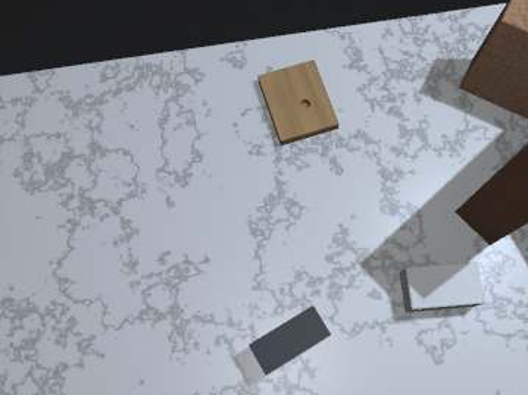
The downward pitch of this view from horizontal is 72°.
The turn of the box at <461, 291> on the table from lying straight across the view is 4°.
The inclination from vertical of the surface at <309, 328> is 90°.
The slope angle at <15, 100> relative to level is 0°.
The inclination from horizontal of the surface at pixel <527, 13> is 0°.
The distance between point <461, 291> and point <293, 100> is 195 millimeters.
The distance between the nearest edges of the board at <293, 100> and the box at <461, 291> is 125 millimeters.
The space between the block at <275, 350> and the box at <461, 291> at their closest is 59 millimeters.
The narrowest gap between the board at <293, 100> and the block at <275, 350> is 132 millimeters.
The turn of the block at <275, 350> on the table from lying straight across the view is 31°.
